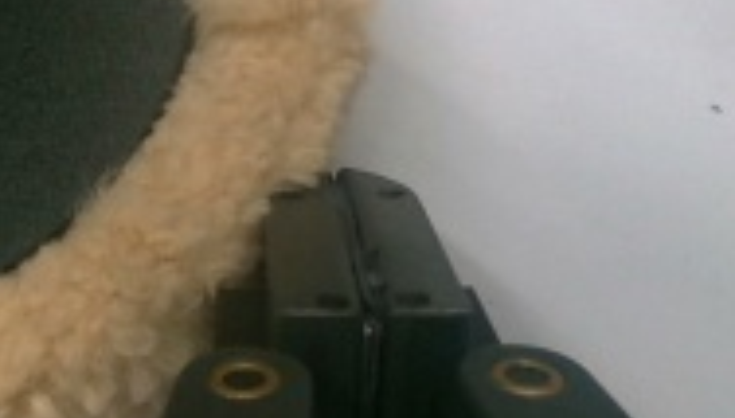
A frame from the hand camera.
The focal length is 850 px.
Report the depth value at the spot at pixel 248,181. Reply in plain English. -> Relative to the camera, the spot at pixel 248,181 sits at a depth of 99 millimeters.
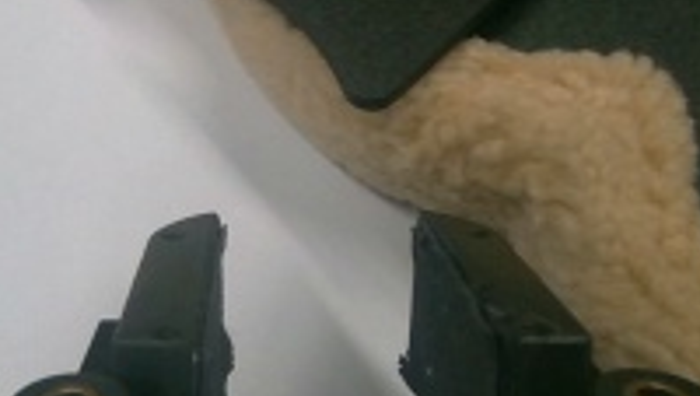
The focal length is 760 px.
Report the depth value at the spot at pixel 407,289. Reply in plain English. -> Relative to the camera, the spot at pixel 407,289 sits at a depth of 128 millimeters.
